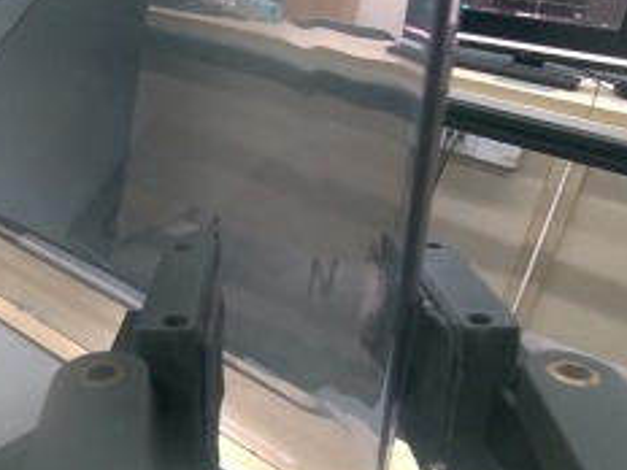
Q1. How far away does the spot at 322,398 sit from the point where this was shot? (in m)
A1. 0.094

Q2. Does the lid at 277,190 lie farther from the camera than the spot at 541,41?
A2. no

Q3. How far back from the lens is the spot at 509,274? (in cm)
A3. 131.5

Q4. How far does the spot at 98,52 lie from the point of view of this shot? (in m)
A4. 0.103

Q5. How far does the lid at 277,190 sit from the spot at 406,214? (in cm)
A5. 2.1

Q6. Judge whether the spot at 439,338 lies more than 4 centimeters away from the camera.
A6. yes

